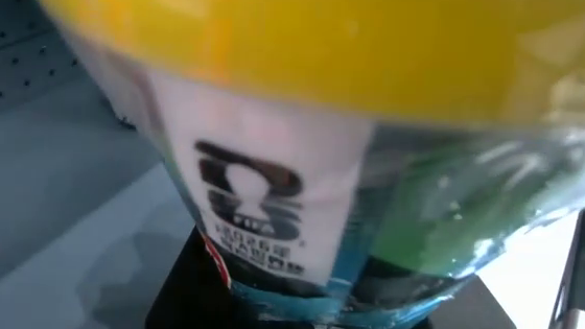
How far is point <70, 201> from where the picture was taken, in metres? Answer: ~0.282 metres
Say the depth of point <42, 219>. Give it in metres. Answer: ~0.267 metres
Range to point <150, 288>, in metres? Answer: ~0.249 metres
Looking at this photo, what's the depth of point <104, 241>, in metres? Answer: ~0.265 metres
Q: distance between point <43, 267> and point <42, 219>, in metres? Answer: ~0.043 metres
